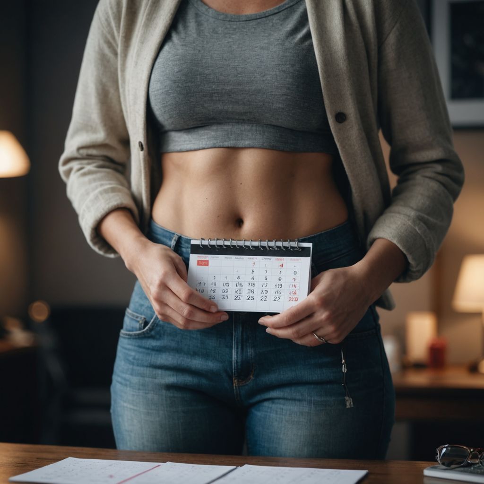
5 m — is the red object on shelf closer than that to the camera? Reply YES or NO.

YES

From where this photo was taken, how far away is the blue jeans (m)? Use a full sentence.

The blue jeans appears at a camera distance of 1.182 m.

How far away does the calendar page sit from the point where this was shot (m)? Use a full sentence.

The calendar page has a depth from the camera of 1.168 m.

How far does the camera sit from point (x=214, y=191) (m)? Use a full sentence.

The camera sees point (x=214, y=191) at a depth of 1.236 m.

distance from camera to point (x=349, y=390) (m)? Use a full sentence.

Along the camera's viewing axis, point (x=349, y=390) is 1.189 m out.

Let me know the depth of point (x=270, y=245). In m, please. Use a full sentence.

Point (x=270, y=245) appears at a camera distance of 1.168 m.

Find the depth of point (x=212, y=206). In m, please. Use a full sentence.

Seen from the camera, point (x=212, y=206) lies at a depth of 1.234 m.

